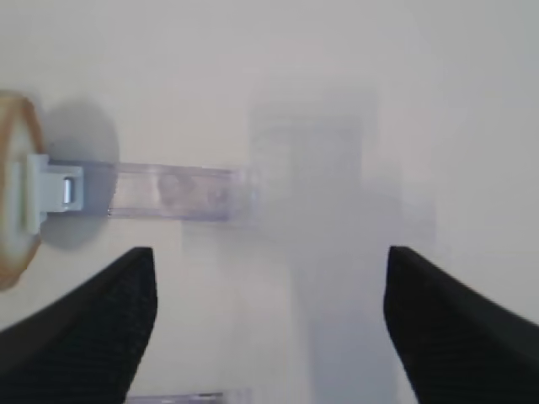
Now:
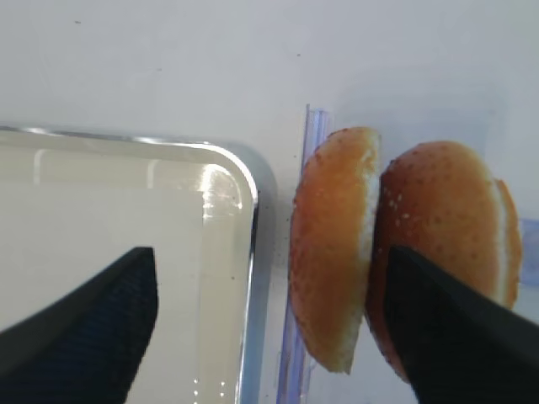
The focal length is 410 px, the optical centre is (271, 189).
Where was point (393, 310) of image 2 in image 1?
on the gripper
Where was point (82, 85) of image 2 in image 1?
out of view
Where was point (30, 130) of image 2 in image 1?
out of view
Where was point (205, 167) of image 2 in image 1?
out of view
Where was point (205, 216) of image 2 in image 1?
out of view
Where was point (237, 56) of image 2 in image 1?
out of view
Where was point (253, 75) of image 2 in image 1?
out of view
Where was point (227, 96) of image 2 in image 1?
out of view
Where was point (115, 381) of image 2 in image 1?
on the gripper
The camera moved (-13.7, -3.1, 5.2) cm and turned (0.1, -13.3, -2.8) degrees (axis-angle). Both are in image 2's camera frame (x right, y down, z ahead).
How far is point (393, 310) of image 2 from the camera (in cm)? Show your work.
Match in image 1: it moves with the camera, so can't triangulate
Depth ≈ 11.4 cm
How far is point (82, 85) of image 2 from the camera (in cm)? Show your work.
Match in image 1: out of view, so can't triangulate
Depth ≈ 23.3 cm
